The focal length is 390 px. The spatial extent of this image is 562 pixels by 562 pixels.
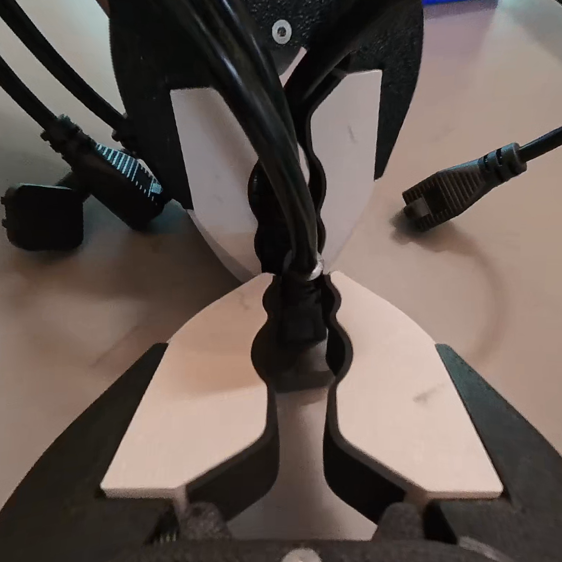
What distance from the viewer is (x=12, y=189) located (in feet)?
0.657

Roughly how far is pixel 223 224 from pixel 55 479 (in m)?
0.105

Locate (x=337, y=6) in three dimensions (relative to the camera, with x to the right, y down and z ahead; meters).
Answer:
(0.017, -0.078, 0.114)

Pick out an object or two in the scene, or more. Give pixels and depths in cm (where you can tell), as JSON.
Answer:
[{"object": "black power cords", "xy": [239, 53]}, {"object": "black plug", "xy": [296, 327], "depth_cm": 15.5}]

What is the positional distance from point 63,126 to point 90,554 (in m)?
0.187

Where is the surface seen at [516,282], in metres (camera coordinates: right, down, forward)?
(0.141, 0.002, 0.223)

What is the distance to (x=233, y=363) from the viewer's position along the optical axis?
0.088 m

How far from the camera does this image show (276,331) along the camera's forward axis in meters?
0.160

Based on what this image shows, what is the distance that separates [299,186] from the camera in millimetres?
102

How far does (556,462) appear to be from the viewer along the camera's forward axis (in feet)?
0.207

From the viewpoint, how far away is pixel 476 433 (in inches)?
2.71

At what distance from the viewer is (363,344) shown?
0.092 meters

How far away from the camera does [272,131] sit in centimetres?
9.2
